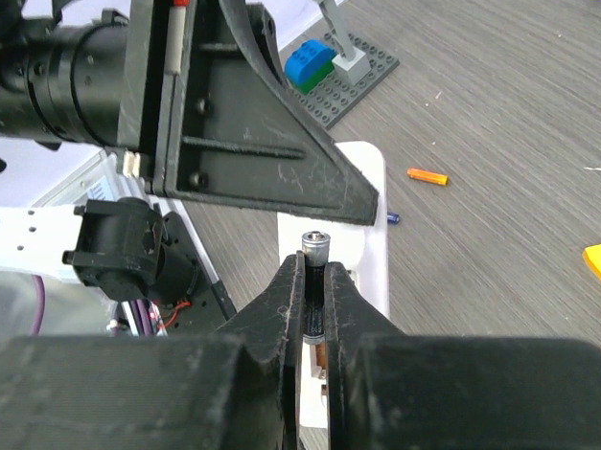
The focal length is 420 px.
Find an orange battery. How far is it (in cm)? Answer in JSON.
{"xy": [427, 177], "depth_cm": 43.5}
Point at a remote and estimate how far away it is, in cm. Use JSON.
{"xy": [376, 268], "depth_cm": 18.0}
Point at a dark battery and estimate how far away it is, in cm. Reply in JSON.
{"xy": [313, 247], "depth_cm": 13.6}
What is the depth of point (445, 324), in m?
0.377
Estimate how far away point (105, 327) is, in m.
0.509
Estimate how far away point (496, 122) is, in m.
0.443
